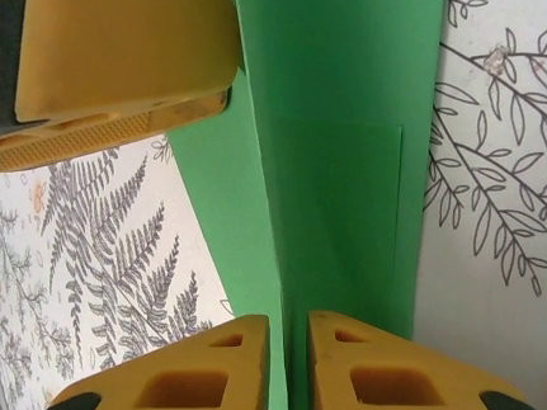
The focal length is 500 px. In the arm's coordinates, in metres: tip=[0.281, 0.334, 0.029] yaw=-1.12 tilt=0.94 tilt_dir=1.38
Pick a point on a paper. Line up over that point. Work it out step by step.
Paper: at (335, 43)
Where the gripper would land: (289, 338)
Error right in the picture ≈ 0.004 m
Error up in the picture ≈ 0.057 m
Picture right, in the arm's axes = (cos(yaw), sin(yaw)) = (cos(-1.12), sin(-1.12)) = (0.436, -0.900)
Picture up, in the arm's axes = (-sin(yaw), cos(yaw)) = (0.900, 0.436)
Move = error right · picture right + error up · picture up = 0.004 · (0.436, -0.900) + 0.057 · (0.900, 0.436) = (0.053, 0.021) m
New position = tip + move = (0.281, 0.334) + (0.053, 0.021) = (0.334, 0.355) m
Length of the move = √(0.053² + 0.021²) = 0.057 m
Lined up already (within 0.02 m)? 0.057 ≥ 0.02, so no
